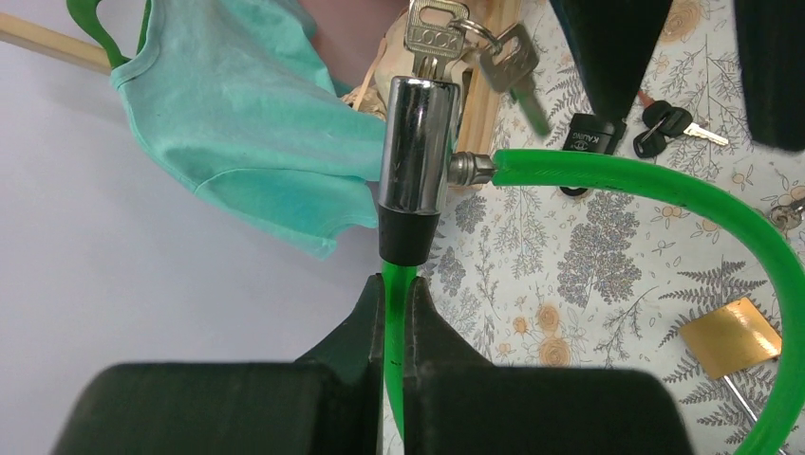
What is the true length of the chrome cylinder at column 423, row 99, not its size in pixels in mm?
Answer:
39 mm
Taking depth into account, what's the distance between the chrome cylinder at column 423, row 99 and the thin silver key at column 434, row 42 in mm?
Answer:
20 mm
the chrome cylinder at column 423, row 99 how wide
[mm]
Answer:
21 mm
